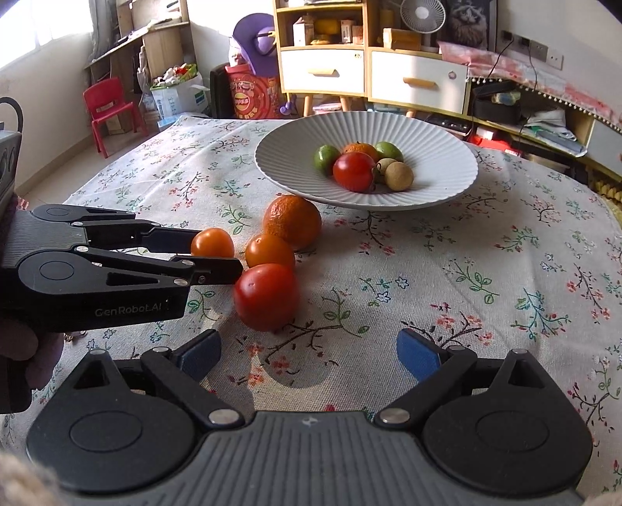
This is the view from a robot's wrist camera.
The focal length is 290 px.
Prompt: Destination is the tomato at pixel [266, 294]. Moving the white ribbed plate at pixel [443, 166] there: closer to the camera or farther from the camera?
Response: closer

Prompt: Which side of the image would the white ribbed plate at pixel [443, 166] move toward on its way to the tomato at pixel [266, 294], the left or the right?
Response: left

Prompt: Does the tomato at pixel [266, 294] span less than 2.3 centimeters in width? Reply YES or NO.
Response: NO

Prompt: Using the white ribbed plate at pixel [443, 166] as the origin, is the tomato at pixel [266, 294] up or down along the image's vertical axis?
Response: down

